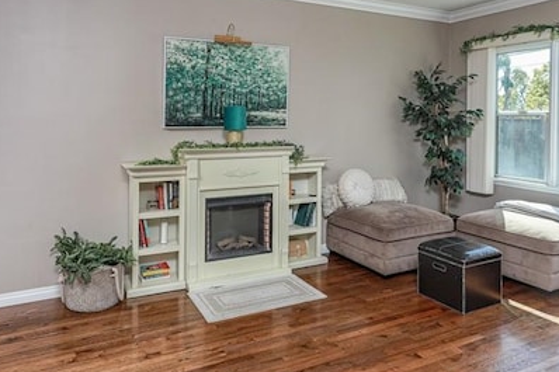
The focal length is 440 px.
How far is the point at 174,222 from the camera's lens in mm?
3751

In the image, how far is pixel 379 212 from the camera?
410 cm

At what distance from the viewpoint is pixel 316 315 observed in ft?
10.4

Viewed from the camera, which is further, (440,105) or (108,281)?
(440,105)

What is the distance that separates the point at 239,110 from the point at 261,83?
441mm

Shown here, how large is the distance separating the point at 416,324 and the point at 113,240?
234 centimetres

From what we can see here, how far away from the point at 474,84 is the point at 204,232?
3369mm

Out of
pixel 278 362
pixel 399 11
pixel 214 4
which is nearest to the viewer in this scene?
pixel 278 362

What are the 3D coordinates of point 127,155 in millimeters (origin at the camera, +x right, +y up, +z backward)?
(-1246, 258, -3549)

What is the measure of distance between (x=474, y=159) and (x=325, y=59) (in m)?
2.04

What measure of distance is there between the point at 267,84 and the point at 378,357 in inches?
97.4

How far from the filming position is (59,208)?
11.0 feet

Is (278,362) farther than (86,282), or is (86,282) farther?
(86,282)

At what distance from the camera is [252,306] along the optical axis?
10.7 feet

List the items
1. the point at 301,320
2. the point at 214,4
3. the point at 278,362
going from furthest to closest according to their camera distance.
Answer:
the point at 214,4 > the point at 301,320 > the point at 278,362

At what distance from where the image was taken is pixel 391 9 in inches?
181

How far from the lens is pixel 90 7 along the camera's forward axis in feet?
10.7

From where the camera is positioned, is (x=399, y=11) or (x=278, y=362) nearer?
(x=278, y=362)

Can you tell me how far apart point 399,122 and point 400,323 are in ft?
8.31

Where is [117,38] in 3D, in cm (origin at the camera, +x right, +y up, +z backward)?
(-130, 118, -339)

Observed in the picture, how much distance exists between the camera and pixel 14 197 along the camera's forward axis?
10.5 feet

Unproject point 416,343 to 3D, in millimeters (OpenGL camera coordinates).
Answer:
(835, -952, -2794)

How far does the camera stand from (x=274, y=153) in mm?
3792
